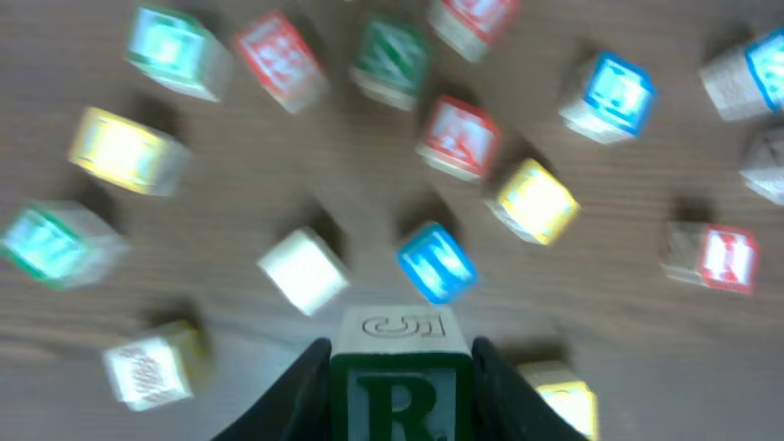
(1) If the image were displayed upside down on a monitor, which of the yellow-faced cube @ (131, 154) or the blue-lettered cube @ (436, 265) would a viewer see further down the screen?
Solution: the yellow-faced cube
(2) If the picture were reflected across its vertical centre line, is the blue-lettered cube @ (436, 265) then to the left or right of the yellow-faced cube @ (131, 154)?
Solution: left
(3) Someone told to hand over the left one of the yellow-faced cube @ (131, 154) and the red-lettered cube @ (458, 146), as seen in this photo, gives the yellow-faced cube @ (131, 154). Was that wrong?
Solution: no
